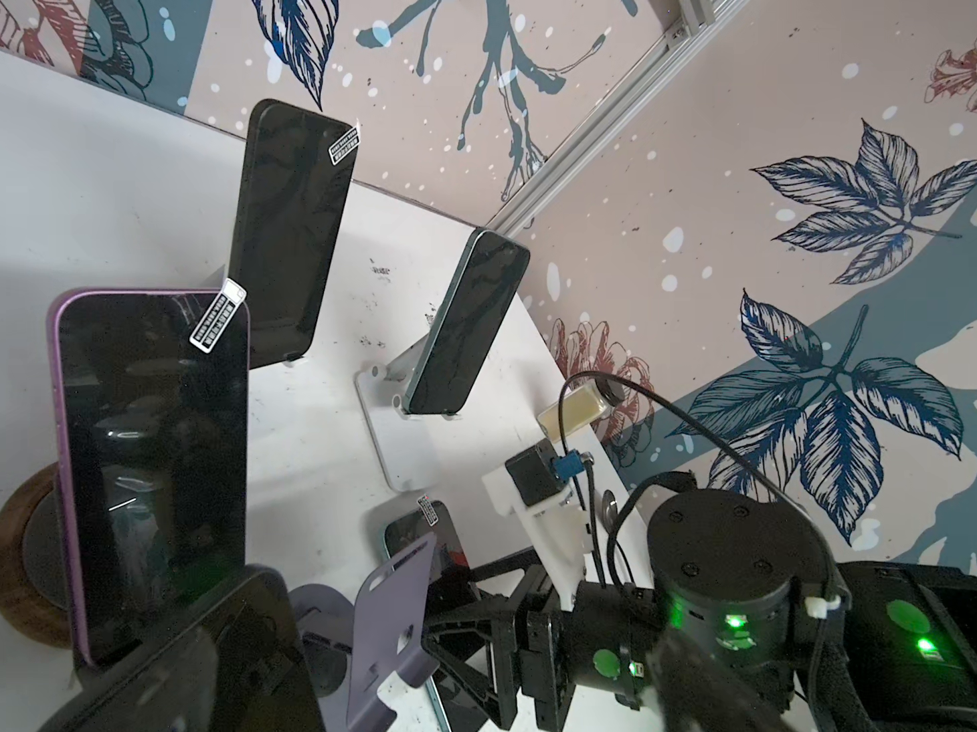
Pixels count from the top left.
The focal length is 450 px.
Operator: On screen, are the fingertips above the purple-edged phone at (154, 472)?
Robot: Nope
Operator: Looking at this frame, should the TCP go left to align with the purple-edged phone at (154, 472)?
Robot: Yep
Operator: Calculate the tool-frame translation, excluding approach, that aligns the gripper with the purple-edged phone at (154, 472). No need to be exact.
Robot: 11 centimeters left and 2 centimeters down
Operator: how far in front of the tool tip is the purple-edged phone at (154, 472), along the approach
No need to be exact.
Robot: 9 centimeters
